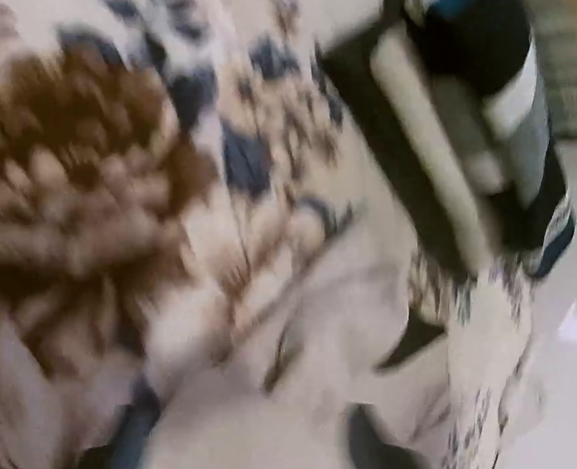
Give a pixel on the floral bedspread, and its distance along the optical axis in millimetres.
[30, 186], 141 mm
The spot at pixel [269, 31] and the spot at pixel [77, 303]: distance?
209 mm
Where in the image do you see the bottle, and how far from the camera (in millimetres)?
I can't spot any bottle.
